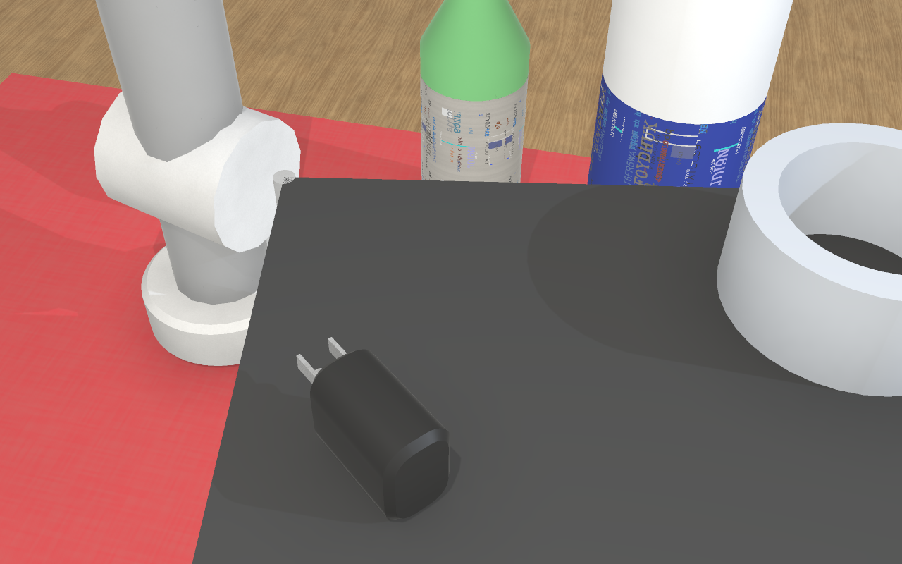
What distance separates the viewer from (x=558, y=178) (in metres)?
0.716

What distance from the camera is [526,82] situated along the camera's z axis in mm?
603

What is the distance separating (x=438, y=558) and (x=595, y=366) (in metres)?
0.098

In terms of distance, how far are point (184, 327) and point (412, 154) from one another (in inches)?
9.64

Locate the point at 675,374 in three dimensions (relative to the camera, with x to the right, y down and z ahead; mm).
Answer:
(83, 34, 363)

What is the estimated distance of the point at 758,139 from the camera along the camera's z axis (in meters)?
2.031

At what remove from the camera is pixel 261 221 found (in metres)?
0.536

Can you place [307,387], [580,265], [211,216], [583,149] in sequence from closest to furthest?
1. [307,387]
2. [580,265]
3. [211,216]
4. [583,149]

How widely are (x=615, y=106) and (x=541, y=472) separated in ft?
0.827

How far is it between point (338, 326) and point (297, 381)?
1.18 inches

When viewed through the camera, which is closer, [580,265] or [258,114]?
[580,265]

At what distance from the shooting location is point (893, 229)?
1.333 ft

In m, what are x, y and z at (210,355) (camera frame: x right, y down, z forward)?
(-0.140, 0.043, 0.573)

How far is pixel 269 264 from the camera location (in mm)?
403

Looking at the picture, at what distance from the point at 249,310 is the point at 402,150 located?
0.221 meters

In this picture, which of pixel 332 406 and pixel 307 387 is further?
pixel 307 387

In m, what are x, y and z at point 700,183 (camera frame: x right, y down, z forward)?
(0.134, -0.053, 0.527)

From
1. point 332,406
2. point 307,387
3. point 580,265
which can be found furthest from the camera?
point 580,265

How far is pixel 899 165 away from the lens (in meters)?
0.388

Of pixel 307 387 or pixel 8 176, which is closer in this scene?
pixel 307 387

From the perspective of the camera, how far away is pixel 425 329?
1.239ft

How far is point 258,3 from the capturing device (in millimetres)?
2416

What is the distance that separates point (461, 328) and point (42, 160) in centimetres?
47.5
